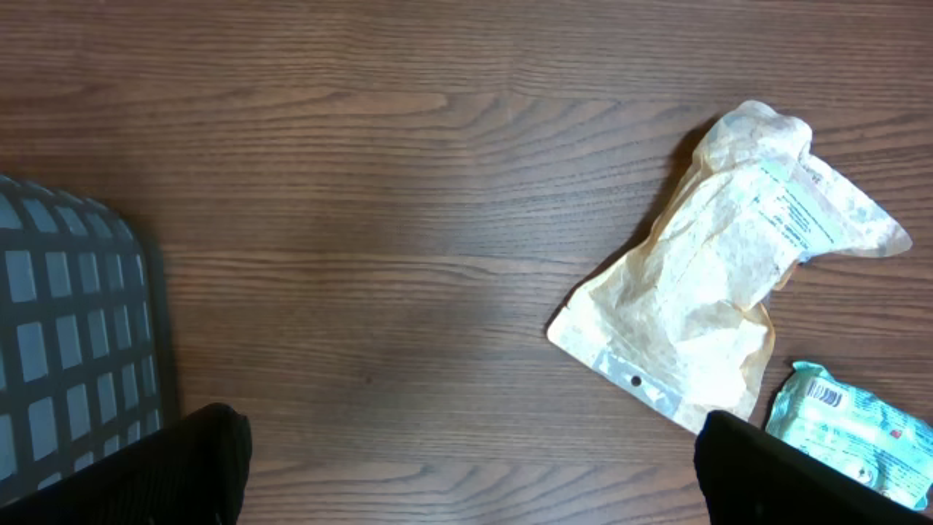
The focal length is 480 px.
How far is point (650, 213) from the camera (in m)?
0.36
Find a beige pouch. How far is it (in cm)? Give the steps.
Position in the image: (662, 323)
Edge pixels: (621, 386), (830, 166)
Size in the image = √((830 − 621)² + (386 − 166)²) = 303 px
Physical size ≈ 21.0 cm
Distance = focal length × physical size ÷ size in the image = 480 × 21.0 ÷ 303 = 33.3 cm
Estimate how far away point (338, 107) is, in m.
0.36
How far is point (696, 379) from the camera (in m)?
0.34
